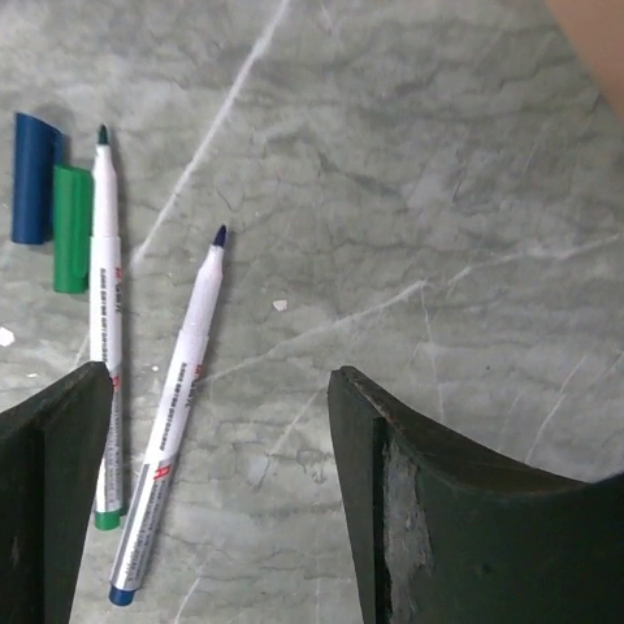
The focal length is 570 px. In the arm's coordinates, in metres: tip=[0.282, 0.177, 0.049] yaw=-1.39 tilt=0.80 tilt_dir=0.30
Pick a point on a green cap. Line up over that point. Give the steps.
Green cap: pixel (70, 178)
Going straight down, the gripper lands at: (239, 355)
Gap right in the picture ≈ -0.052 m
Gap up in the picture ≈ 0.058 m
Picture right, in the arm's axes = (cos(yaw), sin(yaw)) = (cos(-1.39), sin(-1.39)) = (0.180, -0.984)
Picture up, in the arm's axes = (-sin(yaw), cos(yaw)) = (0.984, 0.180)
Move = gap right × picture right + gap up × picture up = -0.052 × (0.180, -0.984) + 0.058 × (0.984, 0.180) = (0.048, 0.062) m
Goal = tip + move = (0.282, 0.177) + (0.048, 0.062) = (0.330, 0.239) m
Length of the move = √(0.048² + 0.062²) = 0.078 m
Already lined up (within 0.02 m)? 0.078 ≥ 0.02, so no
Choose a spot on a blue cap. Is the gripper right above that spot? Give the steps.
Blue cap: pixel (40, 139)
Going straight down, the gripper lands at: (239, 355)
Gap right in the picture ≈ -0.062 m
Gap up in the picture ≈ 0.071 m
Picture right, in the arm's axes = (cos(yaw), sin(yaw)) = (cos(-1.39), sin(-1.39)) = (0.180, -0.984)
Picture up, in the arm's axes = (-sin(yaw), cos(yaw)) = (0.984, 0.180)
Move = gap right × picture right + gap up × picture up = -0.062 × (0.180, -0.984) + 0.071 × (0.984, 0.180) = (0.059, 0.074) m
Goal = tip + move = (0.282, 0.177) + (0.059, 0.074) = (0.341, 0.251) m
Length of the move = √(0.059² + 0.074²) = 0.095 m
Lined up (within 0.02 m)? 0.095 ≥ 0.02, so no
